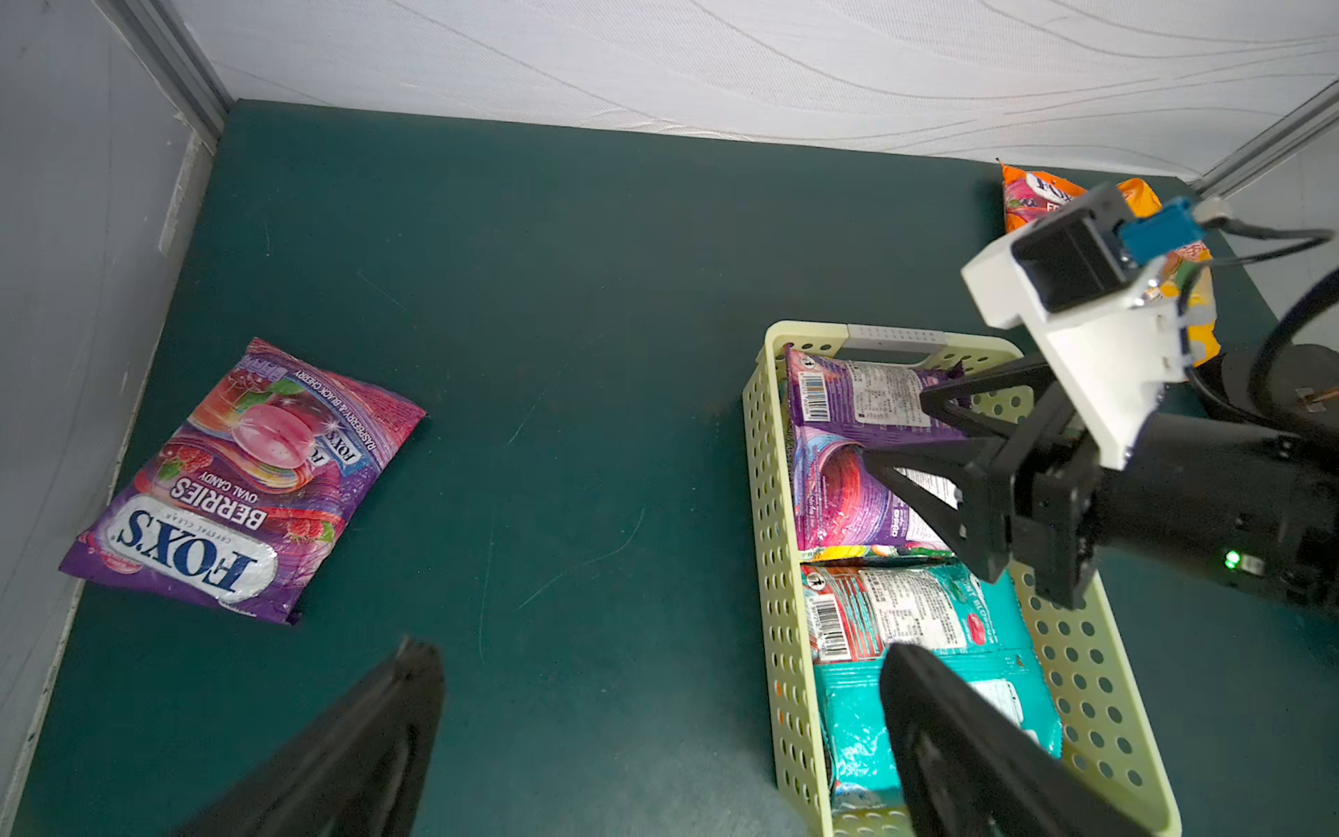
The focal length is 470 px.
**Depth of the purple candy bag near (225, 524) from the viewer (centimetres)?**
27.8

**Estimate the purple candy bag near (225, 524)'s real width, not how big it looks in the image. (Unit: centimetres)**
11.8

